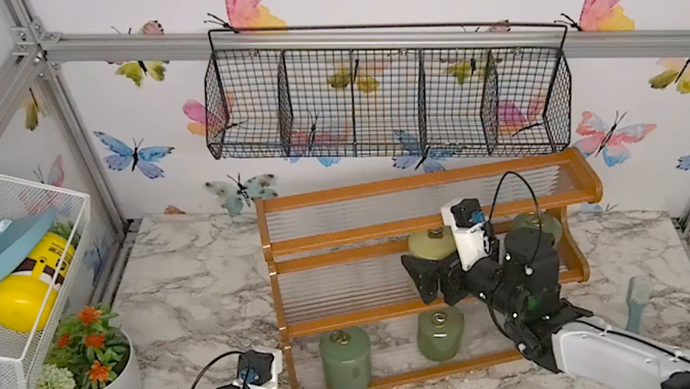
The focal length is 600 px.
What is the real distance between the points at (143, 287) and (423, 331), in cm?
54.6
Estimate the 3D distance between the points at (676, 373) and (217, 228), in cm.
93.1
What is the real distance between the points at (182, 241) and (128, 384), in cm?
40.5
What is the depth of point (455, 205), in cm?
79.0
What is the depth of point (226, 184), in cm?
120.3
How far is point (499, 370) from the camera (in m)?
1.02
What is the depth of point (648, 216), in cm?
125.2
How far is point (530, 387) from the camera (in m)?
1.00
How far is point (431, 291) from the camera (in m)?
0.84
